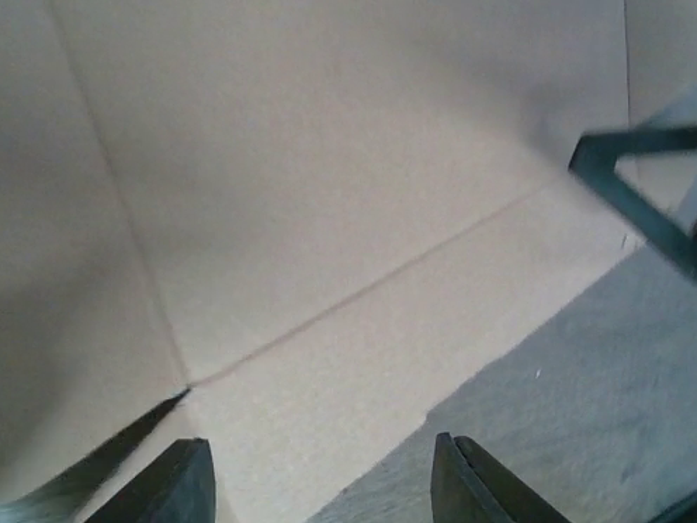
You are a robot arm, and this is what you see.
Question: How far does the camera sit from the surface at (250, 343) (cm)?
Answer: 15.6 cm.

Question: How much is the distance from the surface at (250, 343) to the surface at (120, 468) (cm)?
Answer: 4.6 cm.

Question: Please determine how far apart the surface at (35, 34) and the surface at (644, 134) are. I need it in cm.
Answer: 18.7 cm.

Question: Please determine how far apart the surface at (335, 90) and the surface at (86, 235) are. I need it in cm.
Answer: 8.3 cm.

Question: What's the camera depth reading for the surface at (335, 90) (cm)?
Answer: 16.5 cm.

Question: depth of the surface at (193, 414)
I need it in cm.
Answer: 14.6 cm.

